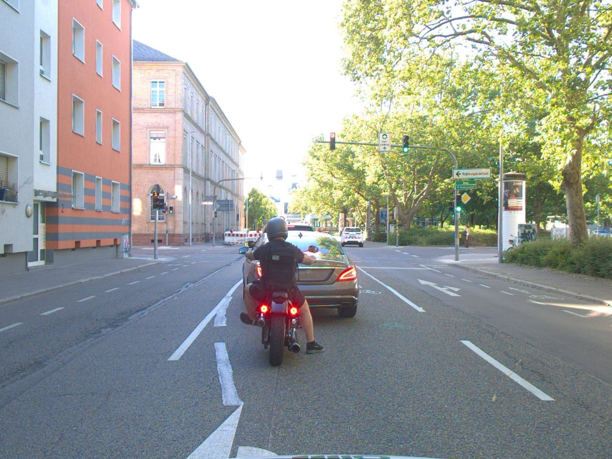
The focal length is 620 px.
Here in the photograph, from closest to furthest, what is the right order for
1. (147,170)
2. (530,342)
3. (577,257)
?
(530,342) → (577,257) → (147,170)

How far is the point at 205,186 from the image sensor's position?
198 ft

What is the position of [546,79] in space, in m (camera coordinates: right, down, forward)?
(6.55, -3.88, 16.75)

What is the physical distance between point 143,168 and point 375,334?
4185 cm

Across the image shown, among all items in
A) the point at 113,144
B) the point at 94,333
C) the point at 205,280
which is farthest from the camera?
the point at 113,144

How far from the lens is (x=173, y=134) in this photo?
4815cm

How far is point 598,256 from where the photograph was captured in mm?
18211

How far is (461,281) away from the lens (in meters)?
18.7

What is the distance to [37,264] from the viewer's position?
2112 centimetres

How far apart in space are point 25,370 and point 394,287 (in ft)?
34.4

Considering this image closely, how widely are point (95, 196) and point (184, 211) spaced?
2476cm

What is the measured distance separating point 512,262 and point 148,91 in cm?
3280

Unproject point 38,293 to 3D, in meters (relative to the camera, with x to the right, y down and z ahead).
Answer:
(-6.33, 1.45, 14.62)

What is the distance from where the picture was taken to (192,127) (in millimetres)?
52942

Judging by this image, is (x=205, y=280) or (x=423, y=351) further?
(x=205, y=280)

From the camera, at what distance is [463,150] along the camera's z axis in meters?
50.2

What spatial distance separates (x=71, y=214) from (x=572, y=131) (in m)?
17.9

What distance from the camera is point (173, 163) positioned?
158ft

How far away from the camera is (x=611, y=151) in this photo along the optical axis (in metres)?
22.0

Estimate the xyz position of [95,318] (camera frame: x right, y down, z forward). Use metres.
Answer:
(-3.66, 1.48, 10.75)

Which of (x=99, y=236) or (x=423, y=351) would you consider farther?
(x=99, y=236)

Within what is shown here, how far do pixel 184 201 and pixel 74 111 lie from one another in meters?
26.3

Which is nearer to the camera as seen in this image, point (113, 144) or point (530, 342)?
point (530, 342)
